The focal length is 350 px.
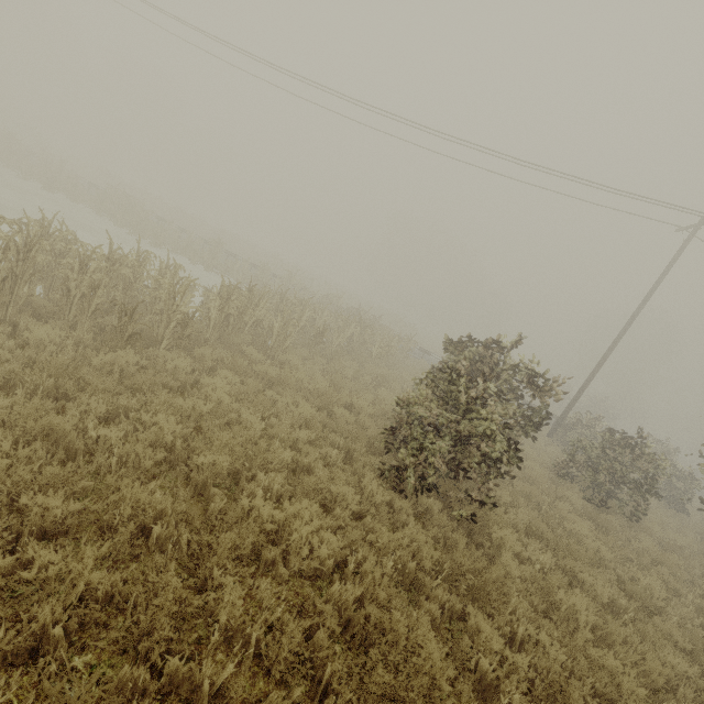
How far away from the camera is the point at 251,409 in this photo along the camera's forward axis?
243 inches

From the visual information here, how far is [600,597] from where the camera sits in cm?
623

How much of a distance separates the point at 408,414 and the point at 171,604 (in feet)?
18.0

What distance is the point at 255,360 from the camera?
950 centimetres

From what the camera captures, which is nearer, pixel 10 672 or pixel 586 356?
pixel 10 672

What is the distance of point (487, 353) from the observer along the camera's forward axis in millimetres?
8547

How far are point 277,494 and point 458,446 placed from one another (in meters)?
3.61

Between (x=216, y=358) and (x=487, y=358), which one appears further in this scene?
(x=487, y=358)

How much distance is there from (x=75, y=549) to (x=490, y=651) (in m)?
4.60

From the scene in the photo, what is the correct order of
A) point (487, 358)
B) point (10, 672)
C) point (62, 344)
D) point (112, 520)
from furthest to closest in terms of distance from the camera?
point (487, 358) → point (62, 344) → point (112, 520) → point (10, 672)

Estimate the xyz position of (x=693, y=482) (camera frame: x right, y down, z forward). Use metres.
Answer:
(15.69, 5.99, 16.17)

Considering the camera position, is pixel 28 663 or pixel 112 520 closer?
pixel 28 663

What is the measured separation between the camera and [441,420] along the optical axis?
21.5 ft

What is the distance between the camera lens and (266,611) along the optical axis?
11.9ft

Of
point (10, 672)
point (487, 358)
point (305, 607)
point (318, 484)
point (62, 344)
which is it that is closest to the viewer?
point (10, 672)

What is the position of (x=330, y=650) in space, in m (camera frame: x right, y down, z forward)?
(-0.20, 2.79, 3.29)

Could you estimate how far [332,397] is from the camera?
8.77 meters

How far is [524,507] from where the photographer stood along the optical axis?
863 cm

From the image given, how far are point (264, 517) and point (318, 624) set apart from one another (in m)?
1.26
